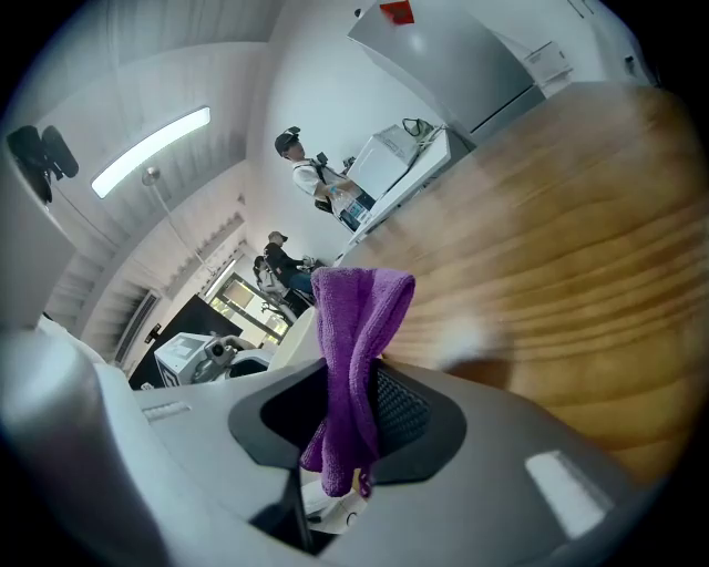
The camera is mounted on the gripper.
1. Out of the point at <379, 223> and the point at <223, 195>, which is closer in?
The point at <379, 223>
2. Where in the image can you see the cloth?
<352, 343>
